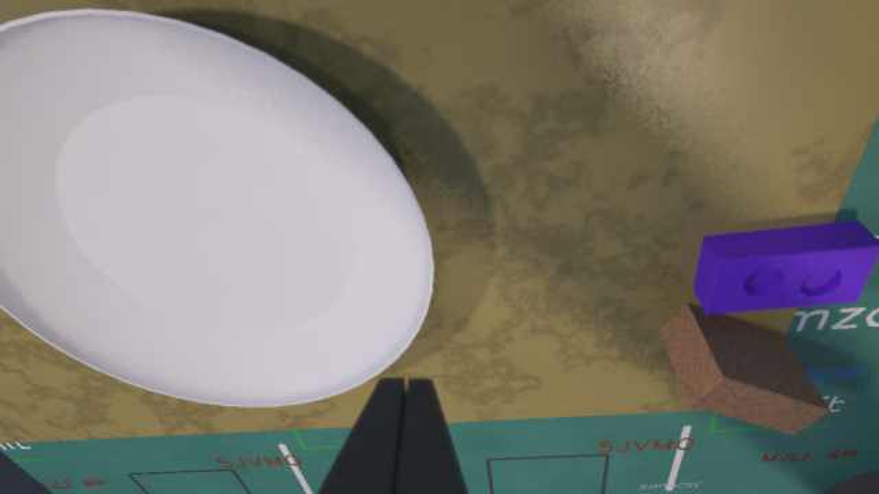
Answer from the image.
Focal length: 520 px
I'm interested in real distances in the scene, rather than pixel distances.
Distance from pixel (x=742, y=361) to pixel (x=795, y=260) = 6 cm
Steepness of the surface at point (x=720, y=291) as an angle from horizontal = 1 degree
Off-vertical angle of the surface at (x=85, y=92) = 69 degrees
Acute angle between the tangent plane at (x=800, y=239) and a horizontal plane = 90 degrees
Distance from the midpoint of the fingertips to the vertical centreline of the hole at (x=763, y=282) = 17 cm
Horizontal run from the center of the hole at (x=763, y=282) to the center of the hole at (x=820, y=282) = 3 cm
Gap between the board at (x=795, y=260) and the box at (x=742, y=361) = 1 cm
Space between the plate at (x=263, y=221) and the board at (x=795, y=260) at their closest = 13 cm
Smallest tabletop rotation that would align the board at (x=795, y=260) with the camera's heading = 79 degrees
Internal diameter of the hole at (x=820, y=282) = 2 cm
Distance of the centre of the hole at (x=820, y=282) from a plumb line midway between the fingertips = 20 cm
